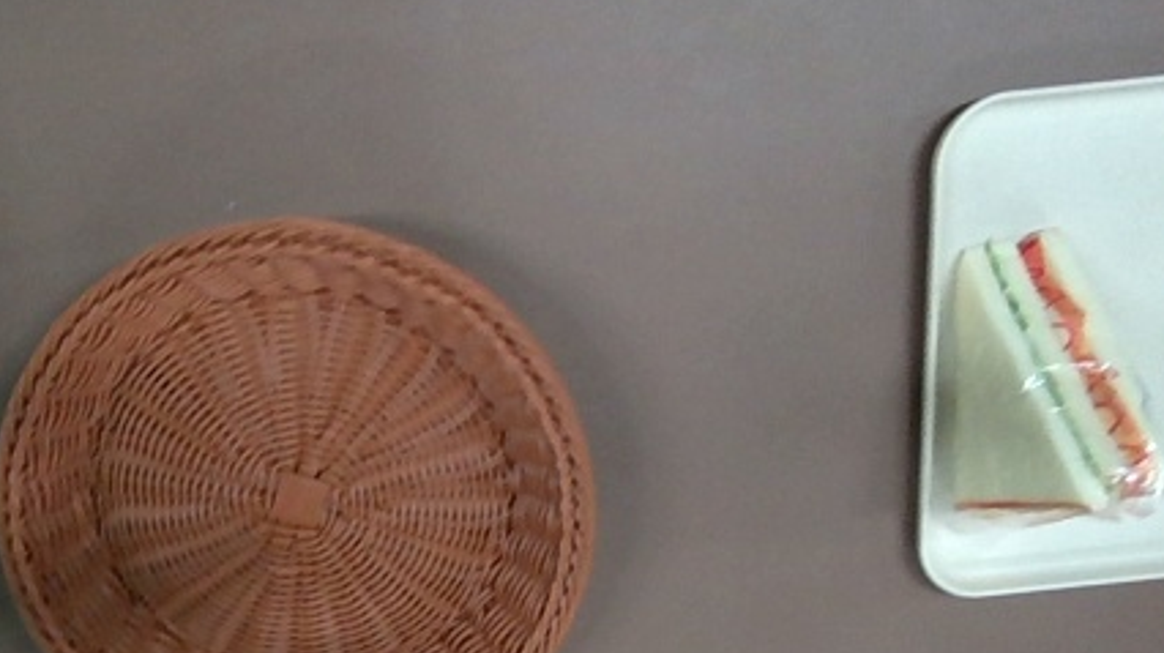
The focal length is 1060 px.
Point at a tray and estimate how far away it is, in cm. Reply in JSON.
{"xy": [1102, 564], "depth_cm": 58.6}
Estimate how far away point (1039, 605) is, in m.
0.597
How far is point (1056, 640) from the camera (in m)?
0.604
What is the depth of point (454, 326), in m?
0.501
